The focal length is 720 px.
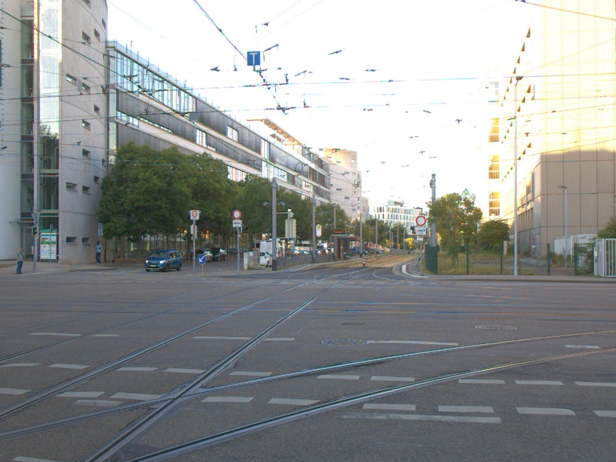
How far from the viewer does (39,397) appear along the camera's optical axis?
7515 mm

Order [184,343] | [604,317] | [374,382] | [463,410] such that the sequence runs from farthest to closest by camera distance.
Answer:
[604,317], [184,343], [374,382], [463,410]

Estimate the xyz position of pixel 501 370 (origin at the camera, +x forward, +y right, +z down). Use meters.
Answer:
(9.53, 2.56, 1.76)

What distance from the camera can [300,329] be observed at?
14.5 metres

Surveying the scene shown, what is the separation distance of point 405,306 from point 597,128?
39.3 metres

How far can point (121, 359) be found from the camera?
10.3 m

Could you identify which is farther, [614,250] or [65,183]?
[65,183]

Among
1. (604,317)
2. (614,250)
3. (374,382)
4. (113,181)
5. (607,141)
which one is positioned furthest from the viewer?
(113,181)

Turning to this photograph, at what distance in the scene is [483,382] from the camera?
8.64 m

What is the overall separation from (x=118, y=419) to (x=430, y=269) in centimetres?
4288

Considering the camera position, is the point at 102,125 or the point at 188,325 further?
the point at 102,125

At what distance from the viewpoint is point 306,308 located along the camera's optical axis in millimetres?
20142

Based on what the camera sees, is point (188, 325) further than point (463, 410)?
Yes

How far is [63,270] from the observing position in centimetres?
5365

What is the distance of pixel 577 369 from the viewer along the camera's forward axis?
965 centimetres

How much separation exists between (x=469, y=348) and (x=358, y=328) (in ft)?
11.8

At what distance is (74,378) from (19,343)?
13.2 ft

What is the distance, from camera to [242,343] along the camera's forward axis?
476 inches

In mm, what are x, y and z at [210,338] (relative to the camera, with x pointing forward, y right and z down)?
(12865, -1775, 1853)

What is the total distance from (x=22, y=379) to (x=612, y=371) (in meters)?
7.48

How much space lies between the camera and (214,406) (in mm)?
7231

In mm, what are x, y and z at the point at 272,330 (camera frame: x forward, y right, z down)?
(14208, -714, 1885)

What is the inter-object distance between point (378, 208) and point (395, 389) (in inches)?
2422
